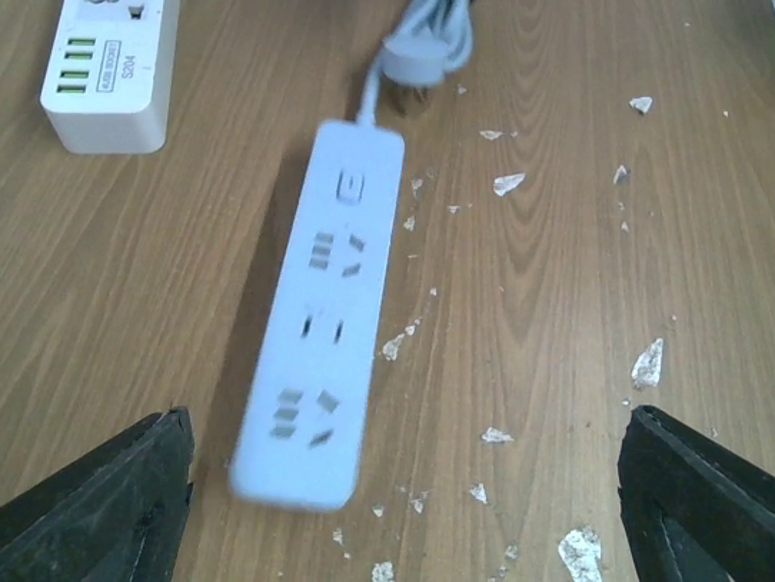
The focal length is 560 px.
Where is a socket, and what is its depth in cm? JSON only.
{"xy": [295, 461], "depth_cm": 20.0}
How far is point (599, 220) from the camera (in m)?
0.31
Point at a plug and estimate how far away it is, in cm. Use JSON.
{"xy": [107, 82], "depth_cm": 26.6}
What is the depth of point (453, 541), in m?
0.22
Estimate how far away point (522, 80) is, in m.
0.35
